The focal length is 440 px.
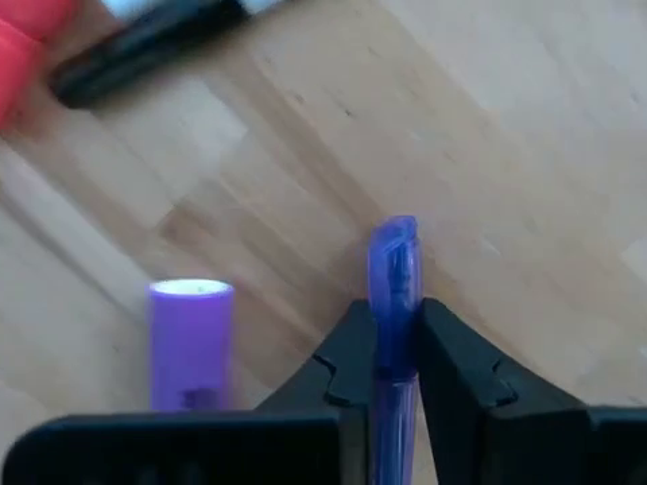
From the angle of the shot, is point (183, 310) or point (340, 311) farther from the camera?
point (340, 311)

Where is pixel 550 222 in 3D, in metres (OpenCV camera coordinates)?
(0.057, -0.005, 0.105)

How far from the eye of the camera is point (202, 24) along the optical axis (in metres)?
0.097

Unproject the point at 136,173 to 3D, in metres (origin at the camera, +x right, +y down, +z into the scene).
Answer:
(-0.043, -0.016, 0.104)

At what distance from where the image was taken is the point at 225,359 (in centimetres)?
9.3

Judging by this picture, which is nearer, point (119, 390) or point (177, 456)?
point (177, 456)

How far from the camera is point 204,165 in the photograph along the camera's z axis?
0.103 meters

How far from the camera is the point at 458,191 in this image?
10.4 centimetres

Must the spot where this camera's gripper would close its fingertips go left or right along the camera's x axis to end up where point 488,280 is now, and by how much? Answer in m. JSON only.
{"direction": "right", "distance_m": 0.022}

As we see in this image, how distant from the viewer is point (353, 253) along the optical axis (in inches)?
4.17

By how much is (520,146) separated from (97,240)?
0.338 feet

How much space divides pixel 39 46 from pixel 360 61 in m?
0.070

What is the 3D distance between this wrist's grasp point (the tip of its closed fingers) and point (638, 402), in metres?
0.070

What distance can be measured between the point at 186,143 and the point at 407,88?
53 millimetres

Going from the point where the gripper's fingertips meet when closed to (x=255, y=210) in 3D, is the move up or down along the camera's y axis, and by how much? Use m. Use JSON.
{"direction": "up", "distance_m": 0.026}

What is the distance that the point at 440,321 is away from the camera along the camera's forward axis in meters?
0.089

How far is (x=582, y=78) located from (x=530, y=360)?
7.2 centimetres

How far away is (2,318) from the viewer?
10.7cm

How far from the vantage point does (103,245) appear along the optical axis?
105 millimetres

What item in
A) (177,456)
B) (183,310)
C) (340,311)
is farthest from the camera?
(340,311)

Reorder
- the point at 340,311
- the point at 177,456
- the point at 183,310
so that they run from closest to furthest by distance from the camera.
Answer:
the point at 177,456, the point at 183,310, the point at 340,311

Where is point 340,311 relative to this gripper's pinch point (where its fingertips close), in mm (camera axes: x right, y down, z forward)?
(-15, -2, 0)

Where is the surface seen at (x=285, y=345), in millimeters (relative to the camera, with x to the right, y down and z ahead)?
(-9, 25, 108)

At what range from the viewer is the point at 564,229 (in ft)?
0.345

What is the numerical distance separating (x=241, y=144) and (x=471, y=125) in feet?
0.179
